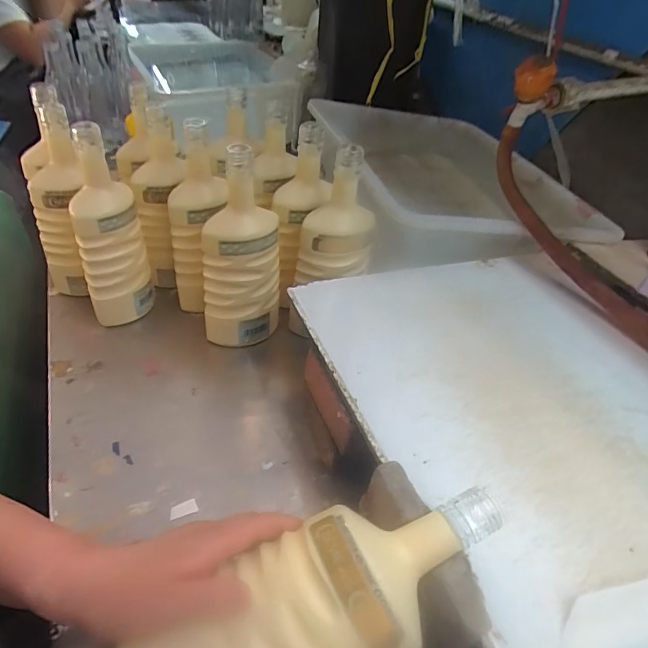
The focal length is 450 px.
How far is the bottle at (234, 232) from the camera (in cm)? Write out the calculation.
Edge pixels: (240, 143), (240, 347)
Real span ≈ 25.6 cm
Span in pixels = 347 − 143 = 204 px
Depth = focal length × real span ÷ span in pixels = 450 × 25.6 ÷ 204 = 56.5 cm
